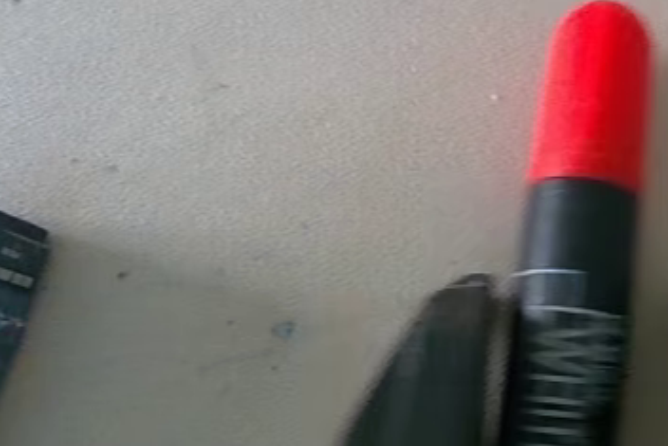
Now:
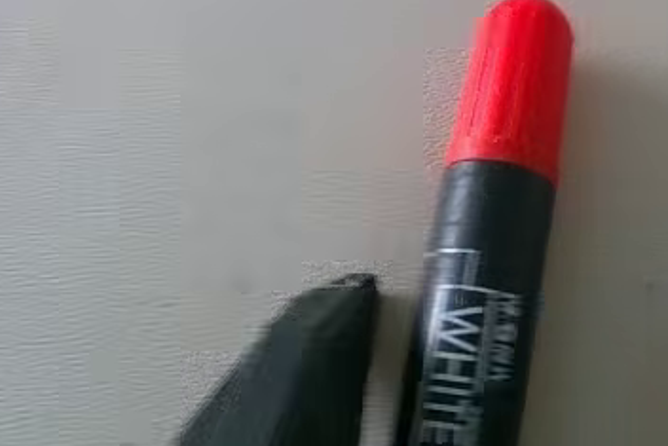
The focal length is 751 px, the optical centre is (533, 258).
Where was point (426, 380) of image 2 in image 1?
moved
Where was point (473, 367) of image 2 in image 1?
moved
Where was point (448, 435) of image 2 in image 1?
moved
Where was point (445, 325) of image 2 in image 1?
moved
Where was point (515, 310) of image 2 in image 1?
moved
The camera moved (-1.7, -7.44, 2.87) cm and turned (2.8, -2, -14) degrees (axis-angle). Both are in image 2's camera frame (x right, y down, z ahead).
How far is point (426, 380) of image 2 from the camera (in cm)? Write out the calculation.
In image 1: it moved, so can't triangulate
Depth ≈ 10.9 cm
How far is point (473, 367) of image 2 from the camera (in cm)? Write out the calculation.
In image 1: it moved, so can't triangulate
Depth ≈ 10.9 cm
